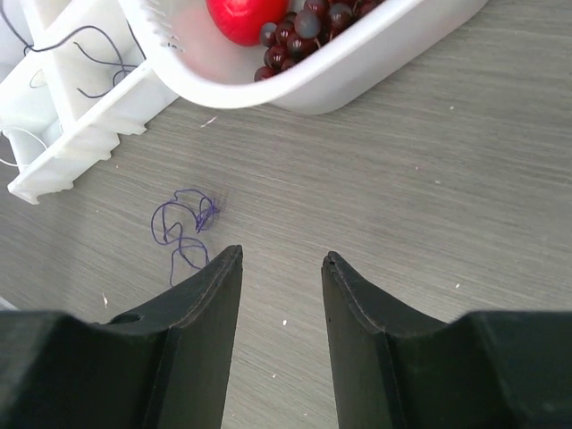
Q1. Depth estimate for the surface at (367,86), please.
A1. I'd estimate 0.302m.

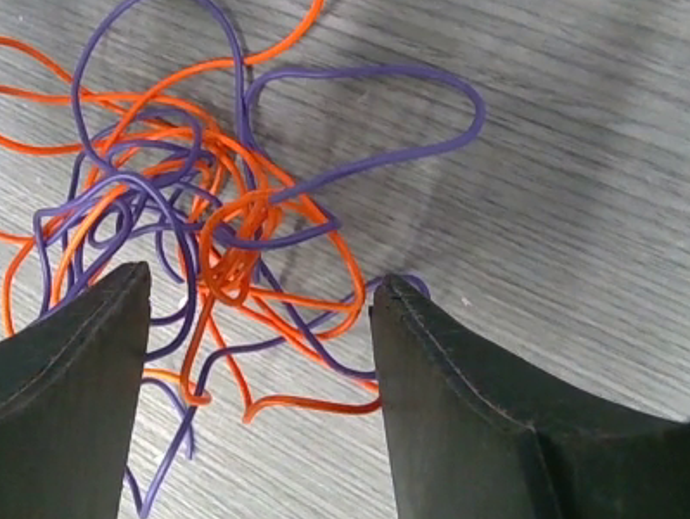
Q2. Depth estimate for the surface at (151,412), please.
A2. I'd estimate 0.220m.

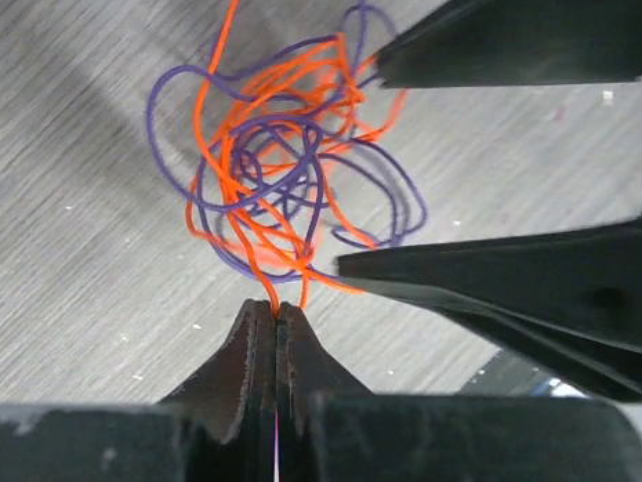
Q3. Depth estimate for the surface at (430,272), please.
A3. I'd estimate 0.124m.

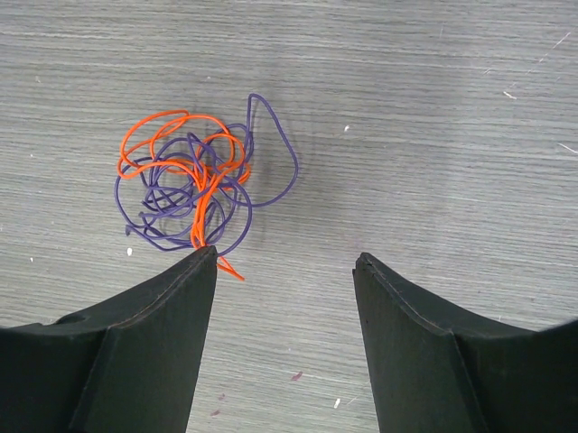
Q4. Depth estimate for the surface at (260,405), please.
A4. I'd estimate 0.263m.

